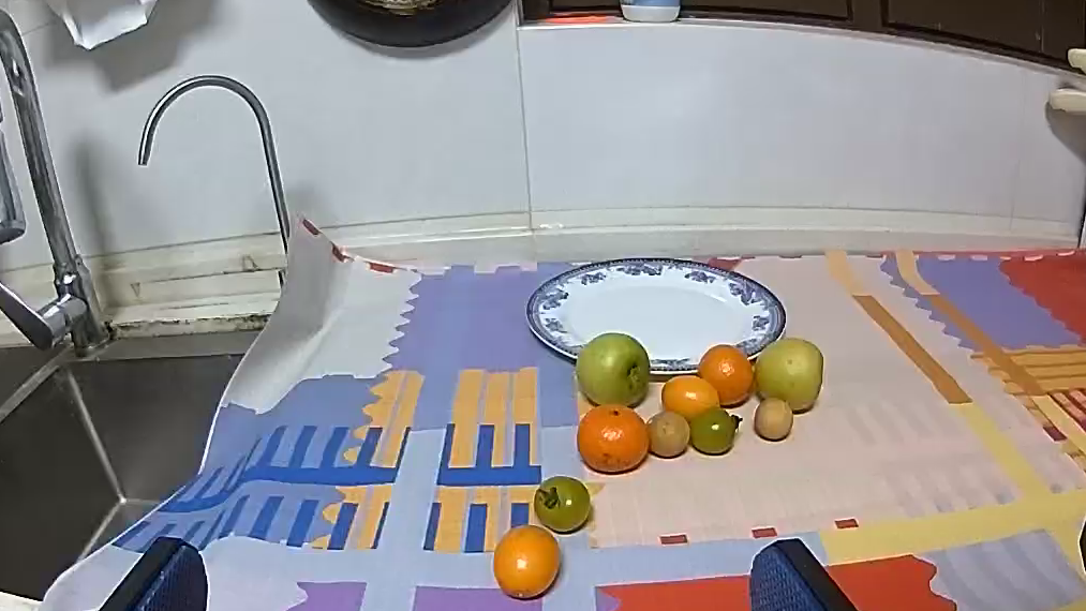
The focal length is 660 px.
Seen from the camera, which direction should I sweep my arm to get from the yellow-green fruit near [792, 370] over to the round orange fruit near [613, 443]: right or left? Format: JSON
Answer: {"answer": "left"}
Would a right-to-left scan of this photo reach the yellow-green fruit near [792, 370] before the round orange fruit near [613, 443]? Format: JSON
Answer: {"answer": "yes"}
